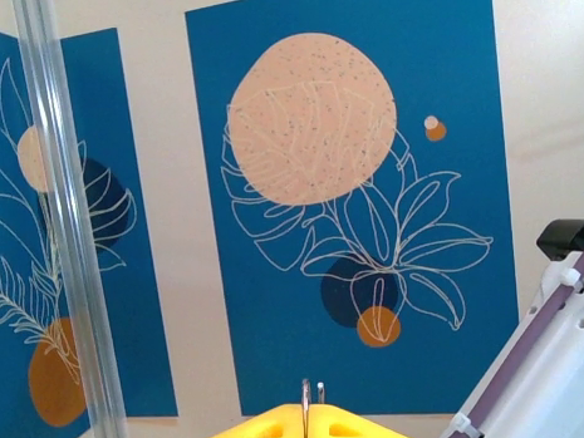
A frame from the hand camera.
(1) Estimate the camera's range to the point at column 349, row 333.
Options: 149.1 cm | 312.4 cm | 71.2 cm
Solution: 71.2 cm
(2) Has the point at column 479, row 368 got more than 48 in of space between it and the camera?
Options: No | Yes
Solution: No
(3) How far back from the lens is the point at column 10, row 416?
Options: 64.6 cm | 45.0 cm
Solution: 64.6 cm
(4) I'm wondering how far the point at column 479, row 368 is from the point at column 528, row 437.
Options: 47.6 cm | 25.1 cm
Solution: 47.6 cm
